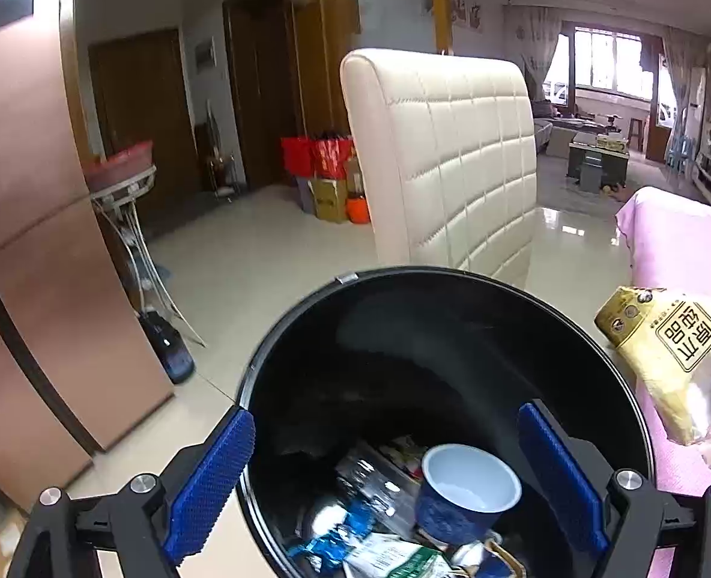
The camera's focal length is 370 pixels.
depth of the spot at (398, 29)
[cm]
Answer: Estimated at 241.7cm.
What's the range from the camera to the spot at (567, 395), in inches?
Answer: Around 8.5in.
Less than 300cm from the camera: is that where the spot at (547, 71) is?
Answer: no
